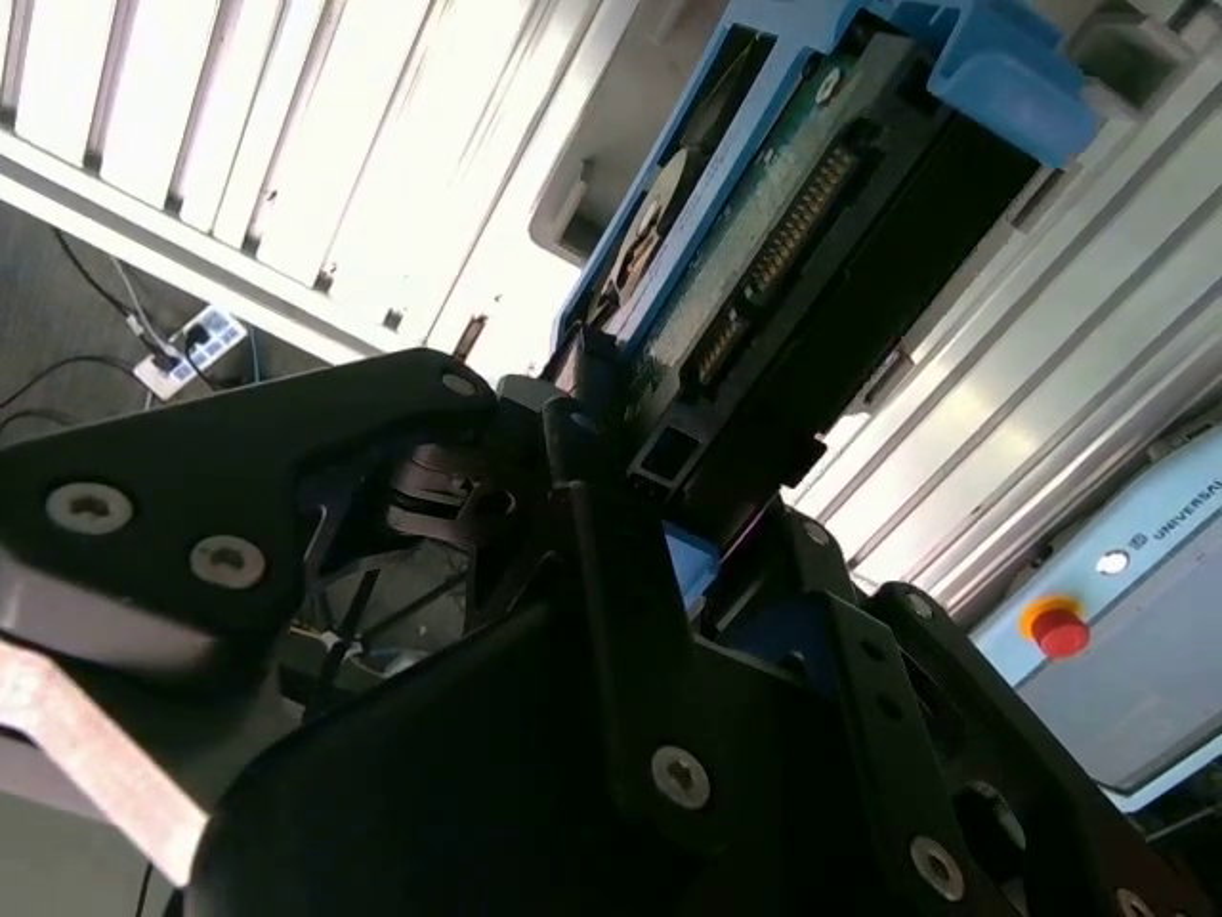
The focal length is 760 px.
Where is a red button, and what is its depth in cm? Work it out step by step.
Position in the image: (1062, 635)
Endpoints: (1046, 611), (1075, 654)
Size in pixels = sqrt((1075 - 1046)^2 + (654 - 611)^2) = 52 px
Physical size: about 3.0 cm
Depth = focal length * physical size / size in pixels = 760 * 3.0 / 52 = 43.8 cm
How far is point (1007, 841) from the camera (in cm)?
9.1
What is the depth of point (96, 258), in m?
1.256
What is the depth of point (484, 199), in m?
0.376
